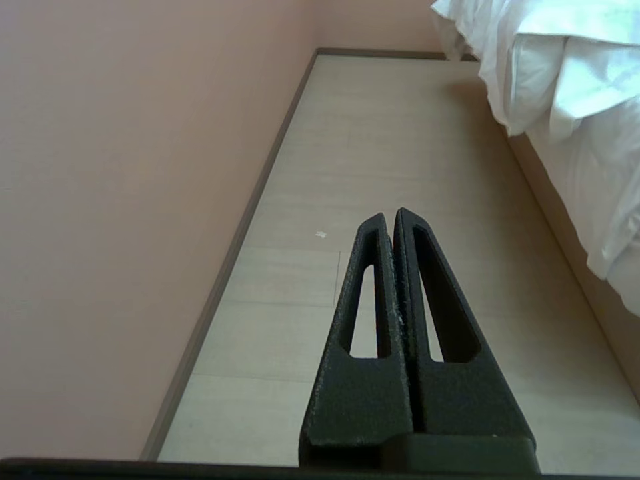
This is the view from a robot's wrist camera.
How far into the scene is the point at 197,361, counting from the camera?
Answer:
Approx. 88.3 centimeters
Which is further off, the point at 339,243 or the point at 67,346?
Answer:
The point at 339,243
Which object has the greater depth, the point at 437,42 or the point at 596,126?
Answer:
The point at 437,42
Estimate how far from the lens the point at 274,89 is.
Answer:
Approx. 147.0 centimeters
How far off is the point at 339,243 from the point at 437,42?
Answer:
Approx. 170.2 centimeters
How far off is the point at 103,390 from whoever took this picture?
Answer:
Approx. 58.1 centimeters
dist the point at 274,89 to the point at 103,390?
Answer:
Approx. 114.0 centimeters
